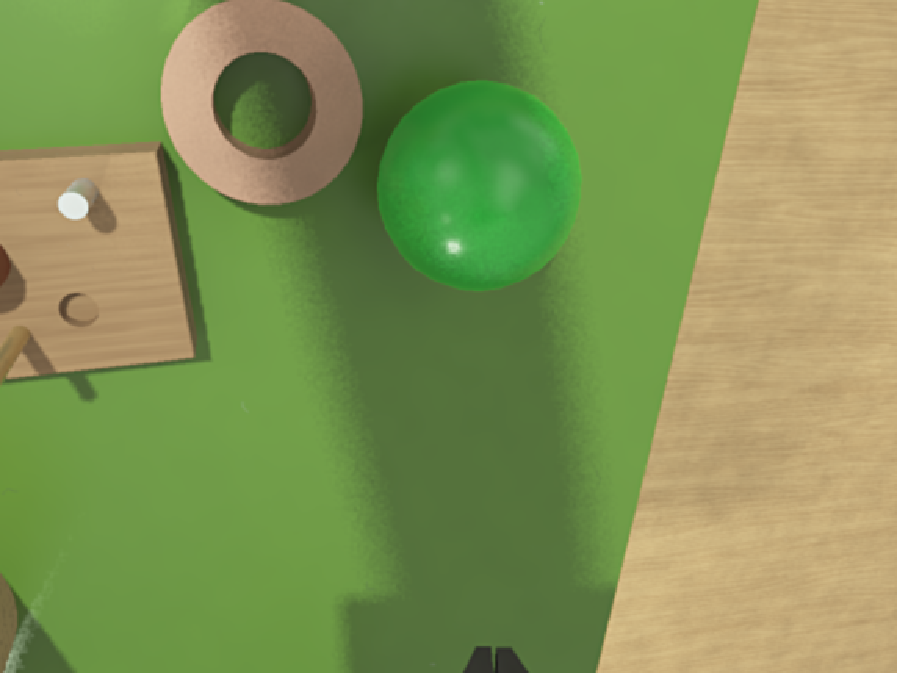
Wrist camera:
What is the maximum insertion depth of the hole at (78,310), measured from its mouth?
5 millimeters
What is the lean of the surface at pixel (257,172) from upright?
90 degrees
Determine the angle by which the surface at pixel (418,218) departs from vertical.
40 degrees
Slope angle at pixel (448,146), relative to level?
49 degrees
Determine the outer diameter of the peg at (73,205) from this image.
8 millimeters
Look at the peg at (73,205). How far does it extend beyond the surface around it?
19 millimeters
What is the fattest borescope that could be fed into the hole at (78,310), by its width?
12 millimeters
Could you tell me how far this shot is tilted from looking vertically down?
29 degrees
